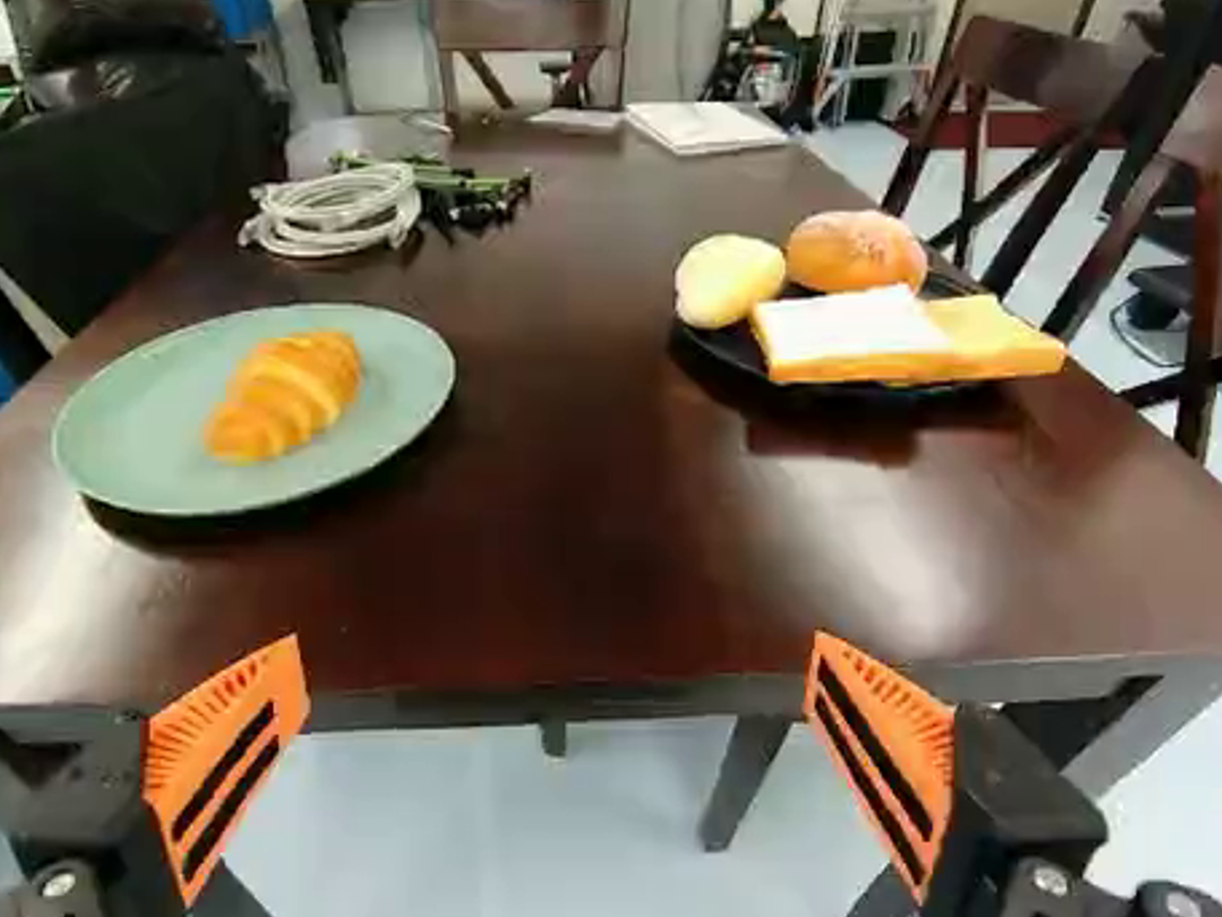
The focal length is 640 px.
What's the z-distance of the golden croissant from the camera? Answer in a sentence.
It's roughly 39.6 centimetres from the lens.
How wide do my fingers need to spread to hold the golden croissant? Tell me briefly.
Approximately 6.7 centimetres.
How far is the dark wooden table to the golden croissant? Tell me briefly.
approx 18.5 centimetres
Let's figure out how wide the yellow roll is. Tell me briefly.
9.0 centimetres wide.
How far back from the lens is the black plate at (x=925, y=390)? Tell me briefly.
41.9 centimetres.
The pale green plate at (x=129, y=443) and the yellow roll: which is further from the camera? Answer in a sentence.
The yellow roll is deeper.
